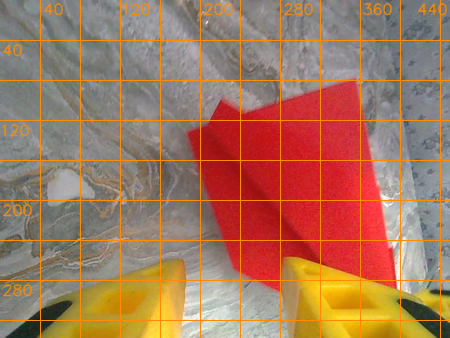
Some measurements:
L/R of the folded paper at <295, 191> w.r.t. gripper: right
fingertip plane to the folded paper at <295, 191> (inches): 2.5
